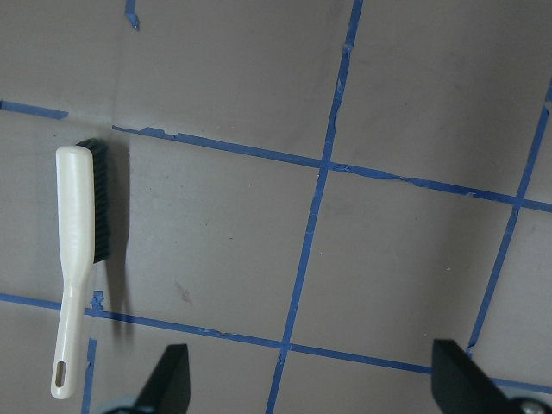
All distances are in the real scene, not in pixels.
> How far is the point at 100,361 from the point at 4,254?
Approximately 7.2 inches
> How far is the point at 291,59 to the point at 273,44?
Approximately 1.0 inches
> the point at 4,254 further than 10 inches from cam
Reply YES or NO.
YES
